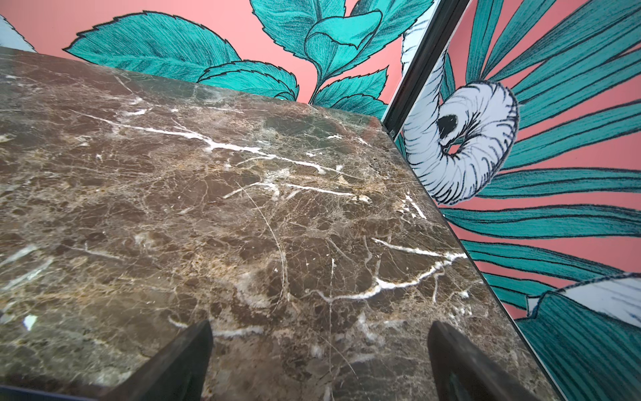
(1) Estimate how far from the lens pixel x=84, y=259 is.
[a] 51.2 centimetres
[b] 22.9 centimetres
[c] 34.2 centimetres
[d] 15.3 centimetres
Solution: [d] 15.3 centimetres
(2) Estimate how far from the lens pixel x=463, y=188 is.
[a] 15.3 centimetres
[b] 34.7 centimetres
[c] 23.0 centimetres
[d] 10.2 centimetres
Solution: [b] 34.7 centimetres
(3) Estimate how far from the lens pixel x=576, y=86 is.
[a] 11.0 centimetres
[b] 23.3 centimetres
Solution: [b] 23.3 centimetres
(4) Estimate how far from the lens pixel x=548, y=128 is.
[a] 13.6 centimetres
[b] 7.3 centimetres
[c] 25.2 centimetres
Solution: [c] 25.2 centimetres
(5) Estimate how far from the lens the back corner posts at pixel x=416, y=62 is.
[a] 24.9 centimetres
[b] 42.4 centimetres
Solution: [b] 42.4 centimetres
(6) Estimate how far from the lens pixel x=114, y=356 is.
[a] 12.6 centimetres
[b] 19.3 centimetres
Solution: [a] 12.6 centimetres
